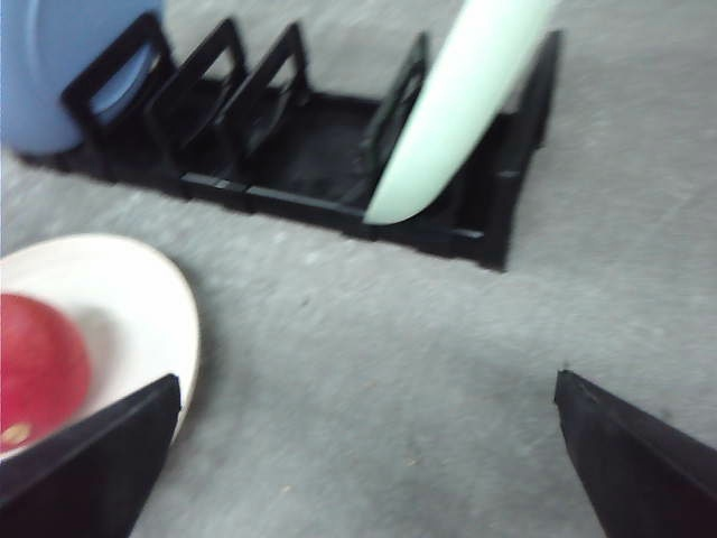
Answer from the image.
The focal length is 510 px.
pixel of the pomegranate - (35, 363)
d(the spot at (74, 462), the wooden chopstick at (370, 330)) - Not in frame
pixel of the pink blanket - No pink blanket in view
